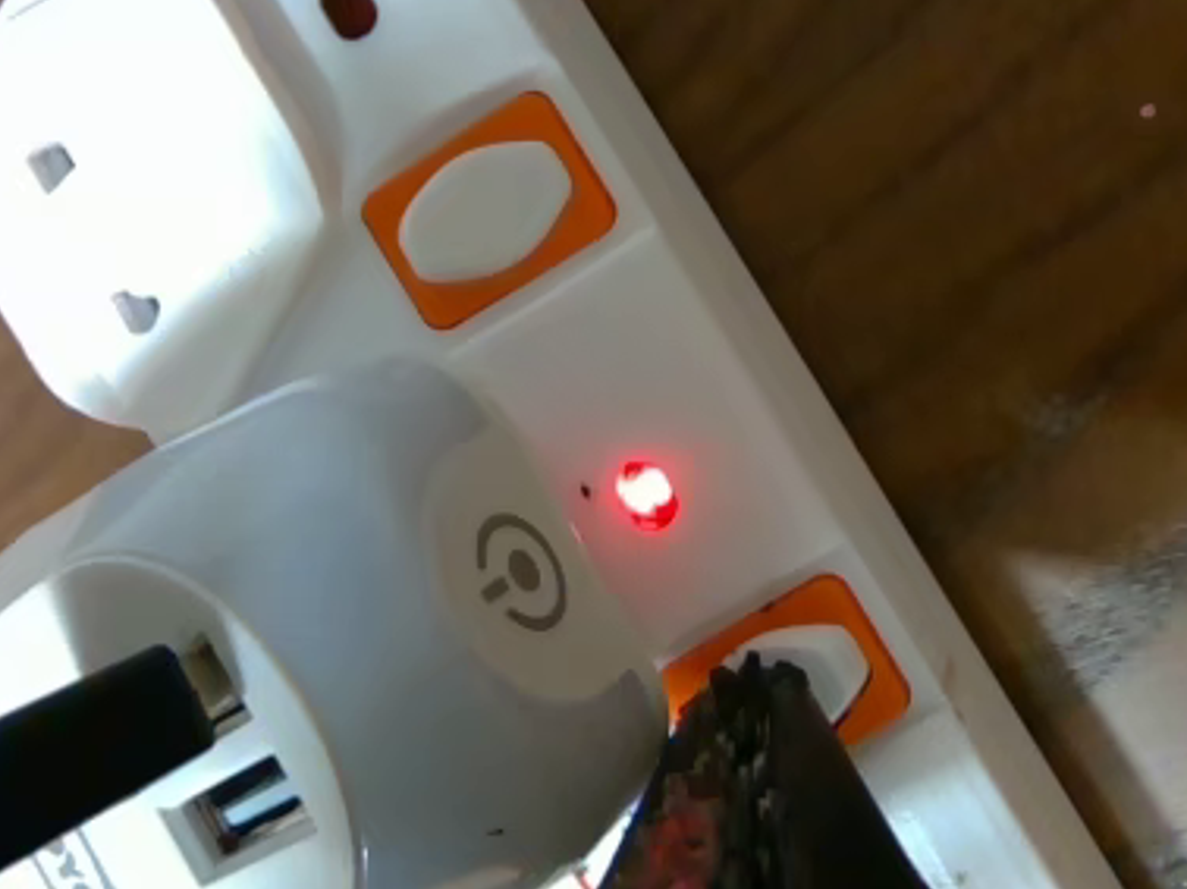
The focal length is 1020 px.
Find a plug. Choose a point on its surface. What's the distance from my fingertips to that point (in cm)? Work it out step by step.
Where the fingertips would meet: pixel (707, 775), depth ≈ 9.5 cm
Plug: pixel (130, 183), depth ≈ 10.6 cm
Ahead = object depth - fingertip depth = 10.6 - 9.5 = 1.1 cm
Right of the fingertips ≈ -6.0 cm
Down from the fingertips ≈ -5.8 cm
Straight-line distance = sqrt(ahead^2 + right^2 + down^2) = sqrt(1.1^2 + (-6.0)^2 + (-5.8)^2) = 8.4 cm
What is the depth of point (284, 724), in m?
0.07
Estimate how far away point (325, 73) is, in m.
0.10
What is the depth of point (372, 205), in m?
0.10
